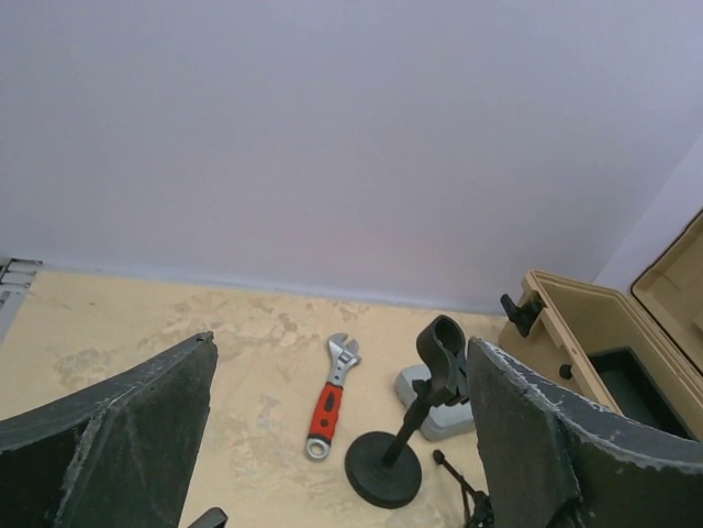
- What is the direct line distance between the grey case at column 453, row 420 and the clip stand at column 383, row 471? Tell me briefly.
- Close to 13.9 centimeters.
- From this vantage point, how far off is the clip stand at column 383, row 471? Answer in a sentence.
- That's 63.3 centimeters.
- Find out if the grey case at column 453, row 420 is farther than 130 centimeters from the camera
Yes or no?
- no
- Which one's further back, point column 218, row 323 or point column 685, row 223? Answer in a sentence.
- It would be point column 685, row 223.
- Give me the range from the camera to point column 624, row 397. Tell me briefly.
- Around 82.3 centimeters.
